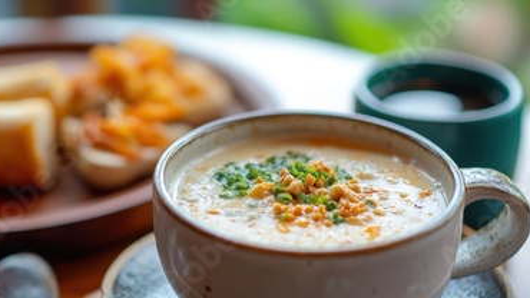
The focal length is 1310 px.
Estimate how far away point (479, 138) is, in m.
0.609
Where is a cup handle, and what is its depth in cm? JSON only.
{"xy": [499, 228], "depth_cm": 51.1}
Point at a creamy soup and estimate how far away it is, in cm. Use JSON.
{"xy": [307, 194], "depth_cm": 50.5}
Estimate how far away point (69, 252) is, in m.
0.622
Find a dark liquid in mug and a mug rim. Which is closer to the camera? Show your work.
Dark liquid in mug: pixel (437, 99), depth ≈ 66.4 cm
Mug rim: pixel (298, 251), depth ≈ 45.6 cm
Comparison: 45.6 < 66.4
Closer to the camera: mug rim
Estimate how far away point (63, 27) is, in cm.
87.9
